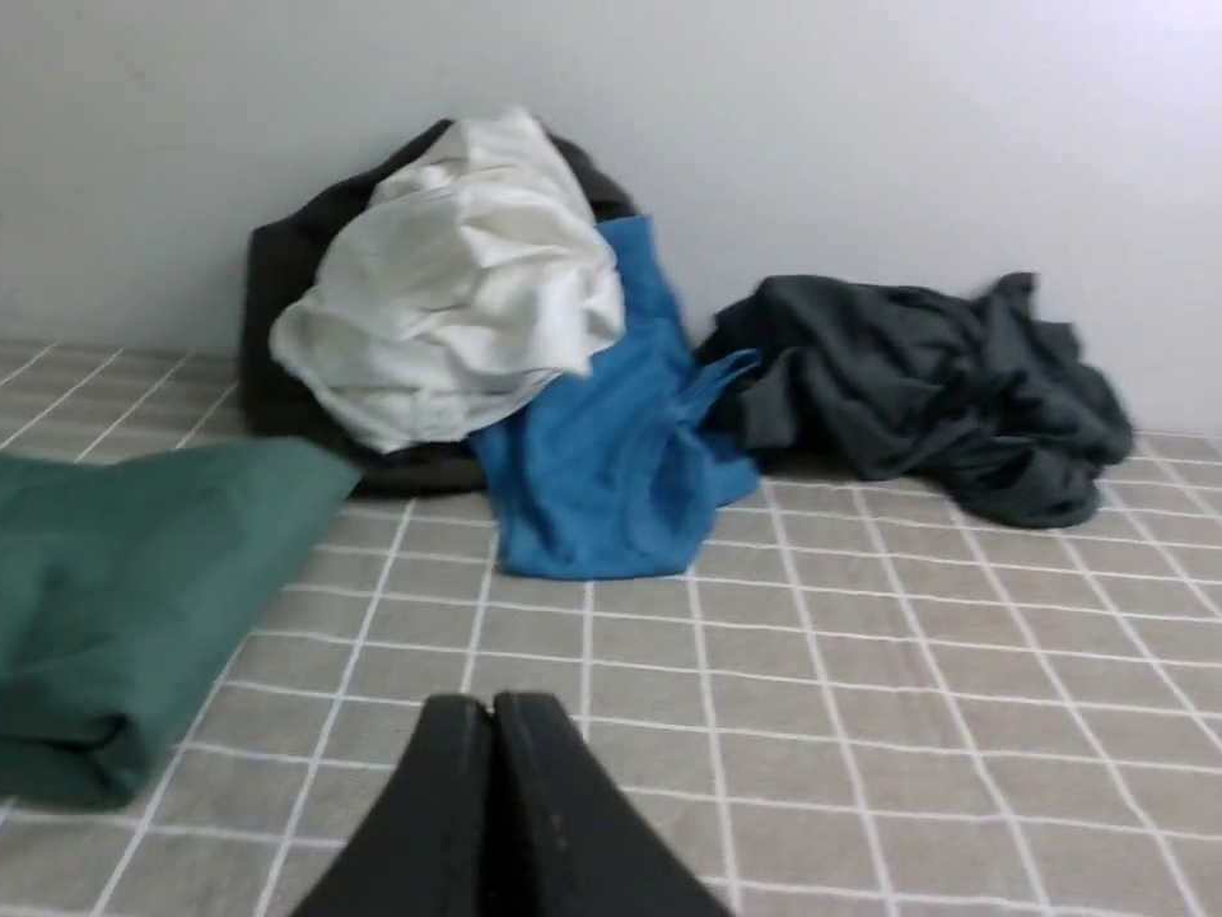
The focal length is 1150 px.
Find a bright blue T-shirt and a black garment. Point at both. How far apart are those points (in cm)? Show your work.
Bright blue T-shirt: pixel (609, 473), depth ~ 62.3 cm
Black garment: pixel (278, 381), depth ~ 67.7 cm
Gap in the image plane ~ 19.5 cm
Depth gap = 67.7 - 62.3 = 5.4 cm
Straight-line distance = sqrt(gap in the image plane**2 + depth gap**2) = sqrt(19.5**2 + 5.4**2) = 20.2 cm
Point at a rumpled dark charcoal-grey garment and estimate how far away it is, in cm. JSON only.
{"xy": [927, 383], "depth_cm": 67.4}
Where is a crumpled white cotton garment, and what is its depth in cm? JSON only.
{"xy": [456, 306], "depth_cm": 63.7}
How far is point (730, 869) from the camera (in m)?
0.385
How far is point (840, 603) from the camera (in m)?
0.549
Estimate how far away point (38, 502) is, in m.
0.530
